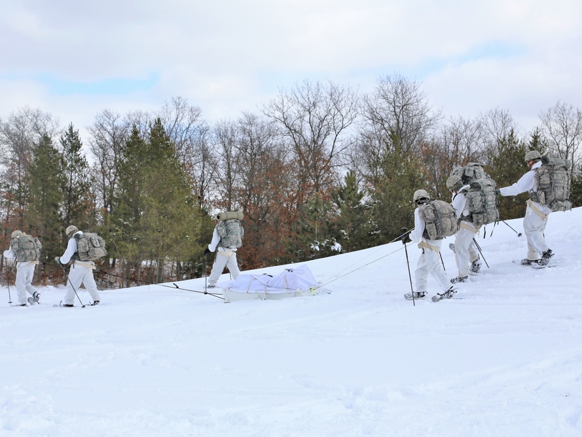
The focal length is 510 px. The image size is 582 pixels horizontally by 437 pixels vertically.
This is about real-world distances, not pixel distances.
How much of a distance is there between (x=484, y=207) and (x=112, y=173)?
3619cm

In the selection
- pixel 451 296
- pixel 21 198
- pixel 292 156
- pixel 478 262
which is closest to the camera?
pixel 451 296

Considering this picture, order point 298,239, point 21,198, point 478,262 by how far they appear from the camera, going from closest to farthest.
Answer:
point 478,262
point 298,239
point 21,198

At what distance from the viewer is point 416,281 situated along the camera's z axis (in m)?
8.95

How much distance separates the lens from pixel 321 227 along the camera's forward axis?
1022 inches

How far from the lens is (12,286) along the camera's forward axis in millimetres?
21572

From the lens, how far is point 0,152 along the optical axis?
38619 mm

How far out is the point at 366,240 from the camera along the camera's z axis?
2528 centimetres

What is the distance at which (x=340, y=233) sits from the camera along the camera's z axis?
2493cm

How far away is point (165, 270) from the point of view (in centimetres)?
3827

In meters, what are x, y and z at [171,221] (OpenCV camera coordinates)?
(-6.84, 0.15, 29.13)

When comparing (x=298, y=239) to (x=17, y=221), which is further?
(x=17, y=221)

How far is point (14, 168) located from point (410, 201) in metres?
30.1

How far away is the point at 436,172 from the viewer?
3930cm

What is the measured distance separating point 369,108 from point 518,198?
1778 cm

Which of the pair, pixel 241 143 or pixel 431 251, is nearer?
pixel 431 251

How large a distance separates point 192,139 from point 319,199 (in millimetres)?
21079

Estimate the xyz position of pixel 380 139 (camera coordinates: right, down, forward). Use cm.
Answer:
(758, -669, 4353)

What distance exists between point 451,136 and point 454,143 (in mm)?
1663

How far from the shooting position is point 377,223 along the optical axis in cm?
2615

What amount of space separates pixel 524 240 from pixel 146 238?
70.6 ft

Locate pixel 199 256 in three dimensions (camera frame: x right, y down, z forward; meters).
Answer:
(-6.10, 2.52, 33.94)
